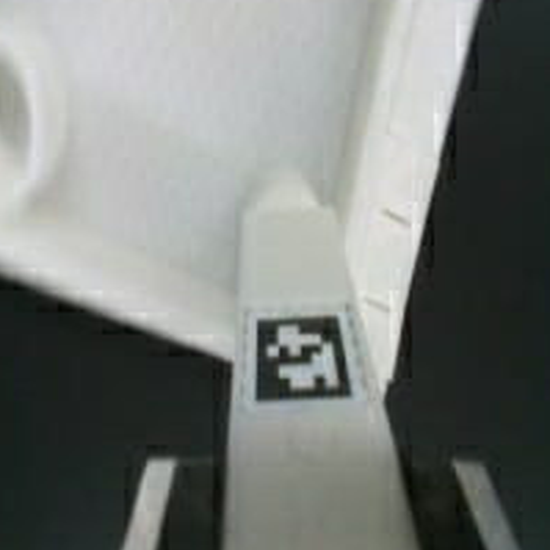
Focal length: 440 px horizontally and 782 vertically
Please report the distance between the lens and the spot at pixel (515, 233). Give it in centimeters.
approximately 19.4 cm
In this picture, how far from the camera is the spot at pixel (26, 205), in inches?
approximately 6.4 in
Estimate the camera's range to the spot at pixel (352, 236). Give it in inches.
approximately 6.3 in
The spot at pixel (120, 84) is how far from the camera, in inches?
approximately 6.6 in
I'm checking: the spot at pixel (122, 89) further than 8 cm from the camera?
yes
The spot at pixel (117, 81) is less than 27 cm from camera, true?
yes
